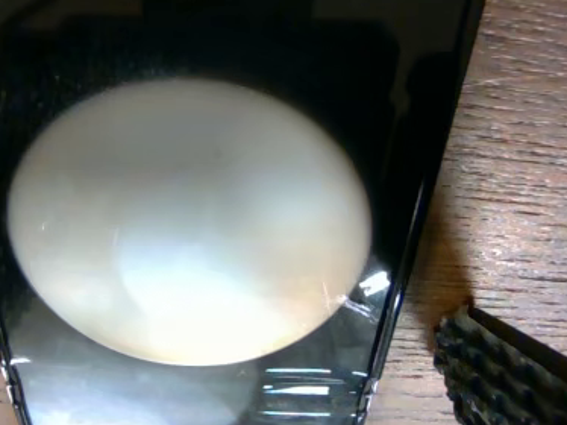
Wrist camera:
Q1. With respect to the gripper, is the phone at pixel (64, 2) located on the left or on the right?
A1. left

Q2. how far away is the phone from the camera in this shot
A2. 6.3 cm

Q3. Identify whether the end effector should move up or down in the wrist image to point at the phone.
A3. up

